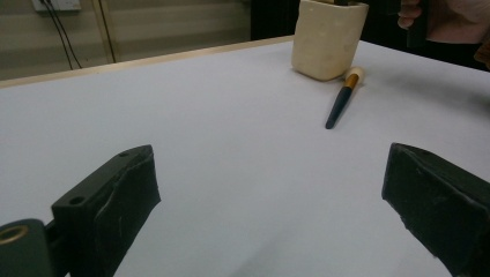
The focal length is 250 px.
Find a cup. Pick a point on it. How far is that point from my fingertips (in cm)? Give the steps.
Where the fingertips would meet: at (266, 155), depth ≈ 11.4 cm
Cup: at (331, 23), depth ≈ 34.6 cm
Ahead = object depth - fingertip depth = 34.6 - 11.4 = 23.2 cm
Right of the fingertips ≈ 10.9 cm
Down from the fingertips ≈ -16.8 cm
Distance = sqrt(ahead^2 + right^2 + down^2) = sqrt(23.2^2 + 10.9^2 + (-16.8)^2) = 30.6 cm
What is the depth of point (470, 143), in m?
0.283
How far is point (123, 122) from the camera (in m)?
0.272
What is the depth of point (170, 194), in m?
0.197
